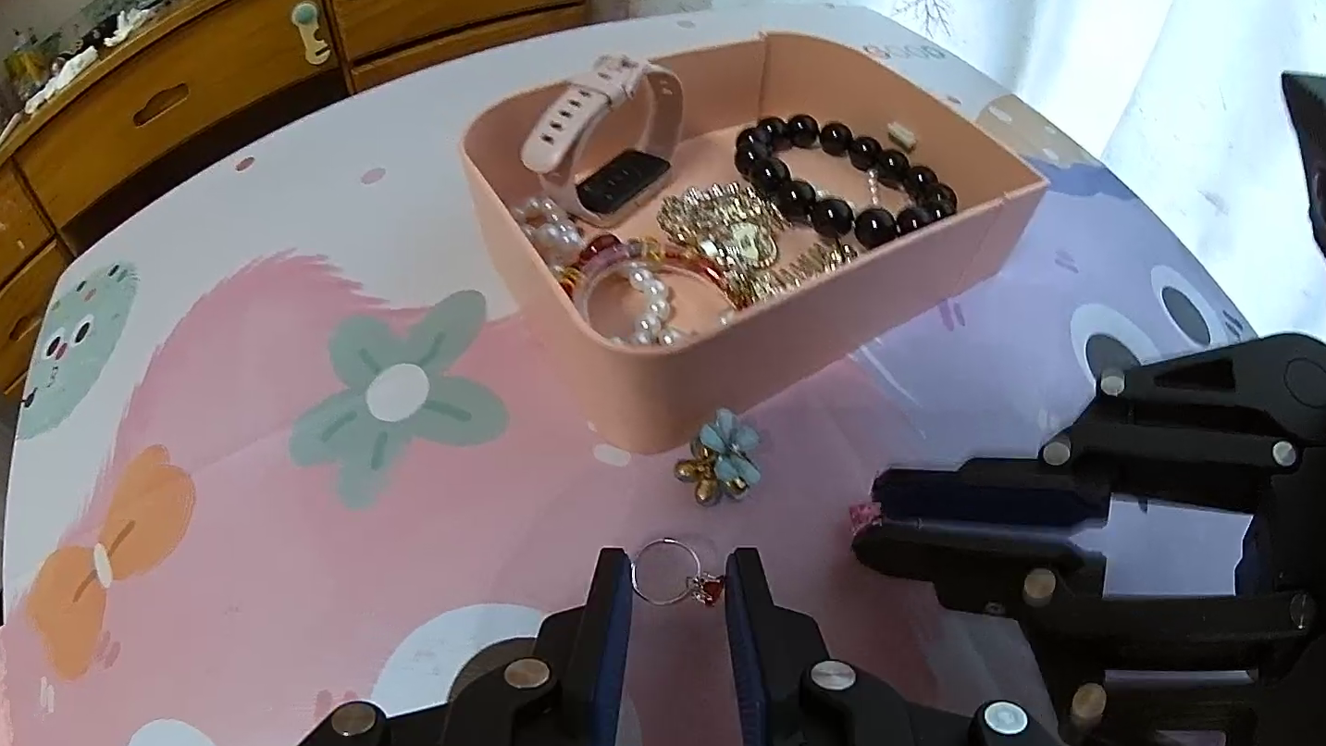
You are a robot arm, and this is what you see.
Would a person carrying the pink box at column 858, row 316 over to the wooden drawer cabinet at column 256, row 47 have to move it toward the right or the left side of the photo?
left
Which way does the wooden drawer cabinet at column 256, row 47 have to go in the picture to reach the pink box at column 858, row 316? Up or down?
down
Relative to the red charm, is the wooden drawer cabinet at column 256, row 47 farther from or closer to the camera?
farther
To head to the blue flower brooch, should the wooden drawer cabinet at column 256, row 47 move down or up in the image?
down
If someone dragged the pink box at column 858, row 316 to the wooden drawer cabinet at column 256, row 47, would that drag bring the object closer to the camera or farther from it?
farther
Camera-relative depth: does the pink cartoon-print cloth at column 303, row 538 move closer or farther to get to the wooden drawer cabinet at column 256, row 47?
farther
